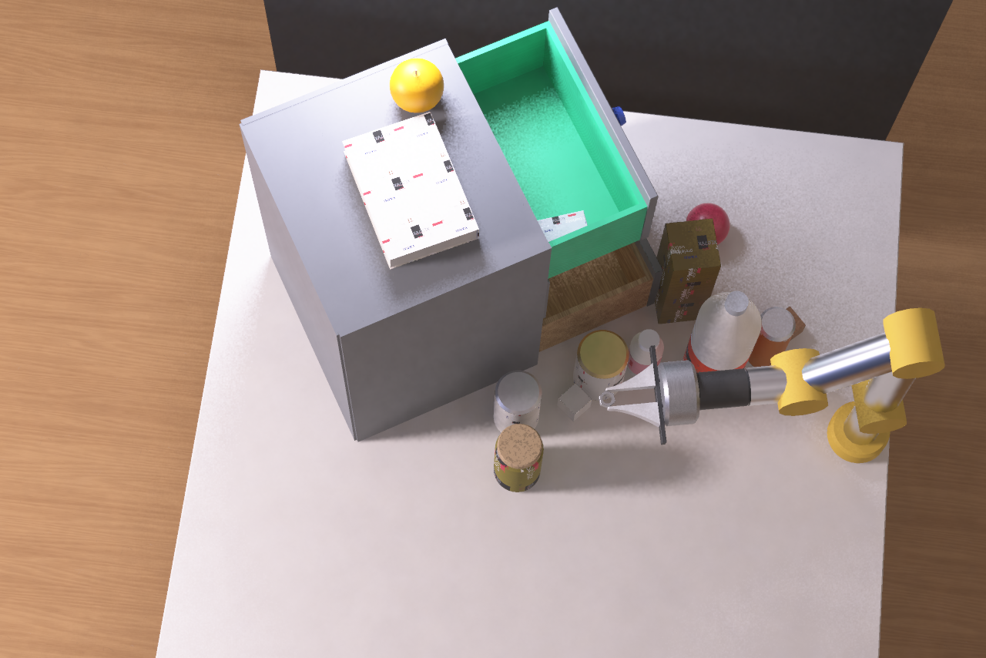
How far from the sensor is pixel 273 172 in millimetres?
2447

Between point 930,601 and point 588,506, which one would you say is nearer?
point 588,506

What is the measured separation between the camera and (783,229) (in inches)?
115.08

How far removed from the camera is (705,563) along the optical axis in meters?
2.743

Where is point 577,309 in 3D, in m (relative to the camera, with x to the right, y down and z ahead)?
(0.121, -0.028, 2.745)

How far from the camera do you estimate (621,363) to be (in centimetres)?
272.8

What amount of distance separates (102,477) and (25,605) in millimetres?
259

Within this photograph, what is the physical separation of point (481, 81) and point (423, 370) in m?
0.405

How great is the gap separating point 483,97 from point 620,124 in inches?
8.22

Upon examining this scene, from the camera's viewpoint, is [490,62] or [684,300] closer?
[490,62]

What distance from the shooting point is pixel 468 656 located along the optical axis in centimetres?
269.1

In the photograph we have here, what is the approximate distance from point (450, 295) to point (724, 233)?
2.019ft

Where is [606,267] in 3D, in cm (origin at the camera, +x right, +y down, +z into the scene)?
(17.1, -9.2, 288.5)

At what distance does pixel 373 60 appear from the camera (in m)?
3.157

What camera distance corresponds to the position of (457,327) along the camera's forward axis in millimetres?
2533

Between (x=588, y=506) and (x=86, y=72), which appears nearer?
(x=588, y=506)

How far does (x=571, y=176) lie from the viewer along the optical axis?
2.611m
